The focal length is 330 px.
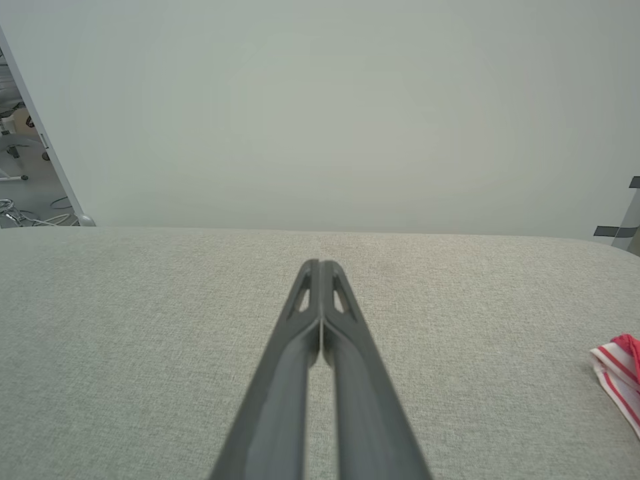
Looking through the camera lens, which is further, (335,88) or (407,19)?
(335,88)

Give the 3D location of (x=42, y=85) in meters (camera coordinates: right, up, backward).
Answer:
(-0.599, 0.335, -0.659)

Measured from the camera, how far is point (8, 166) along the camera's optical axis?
228.8 cm

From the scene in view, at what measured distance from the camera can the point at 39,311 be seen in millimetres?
326

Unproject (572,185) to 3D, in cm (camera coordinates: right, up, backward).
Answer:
(42.9, 9.3, -55.8)

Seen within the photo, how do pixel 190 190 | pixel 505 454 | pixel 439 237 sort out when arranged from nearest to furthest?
1. pixel 505 454
2. pixel 439 237
3. pixel 190 190

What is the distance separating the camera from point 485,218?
0.621m

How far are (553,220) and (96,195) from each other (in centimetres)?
101.1

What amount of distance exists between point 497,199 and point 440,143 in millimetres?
150

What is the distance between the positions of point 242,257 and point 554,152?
52.5 centimetres

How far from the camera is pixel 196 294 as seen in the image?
338mm

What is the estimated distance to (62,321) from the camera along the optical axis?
311 millimetres

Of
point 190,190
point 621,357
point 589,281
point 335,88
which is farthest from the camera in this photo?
point 190,190

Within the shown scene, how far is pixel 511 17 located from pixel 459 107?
5.25 inches

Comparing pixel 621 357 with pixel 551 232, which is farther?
pixel 551 232

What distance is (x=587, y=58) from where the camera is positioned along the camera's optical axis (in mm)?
461

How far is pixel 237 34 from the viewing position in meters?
0.537

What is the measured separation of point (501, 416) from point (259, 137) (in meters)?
0.569

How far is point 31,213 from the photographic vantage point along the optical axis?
5.158 ft

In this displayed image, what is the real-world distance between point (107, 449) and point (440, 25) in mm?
620

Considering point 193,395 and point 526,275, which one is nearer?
point 193,395

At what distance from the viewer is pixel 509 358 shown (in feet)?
0.865

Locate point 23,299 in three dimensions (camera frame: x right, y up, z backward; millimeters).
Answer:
(-334, -67, -345)
